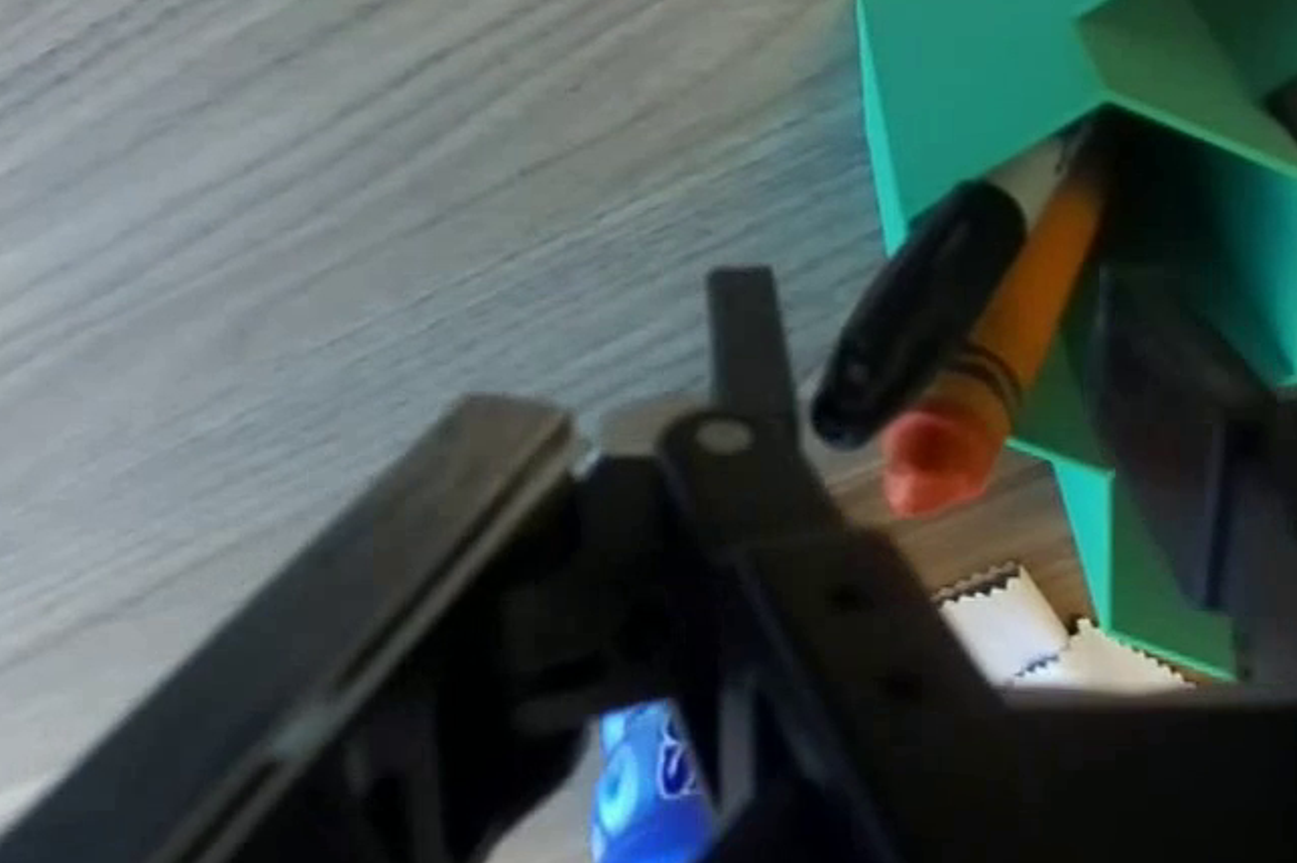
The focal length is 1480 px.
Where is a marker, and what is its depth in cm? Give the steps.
Pixel: (932, 287)
Endpoints: (895, 253), (979, 316)
Size in the image = √((979 - 895)² + (316 - 253)²) = 105 px
Physical size ≈ 1.3 cm
Depth = focal length · physical size / size in the image = 1480 · 1.3 / 105 = 18.3 cm
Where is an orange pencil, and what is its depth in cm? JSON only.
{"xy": [951, 432], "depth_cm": 18.5}
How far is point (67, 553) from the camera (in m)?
0.340
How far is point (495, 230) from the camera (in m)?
0.292
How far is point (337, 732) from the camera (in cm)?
9.0
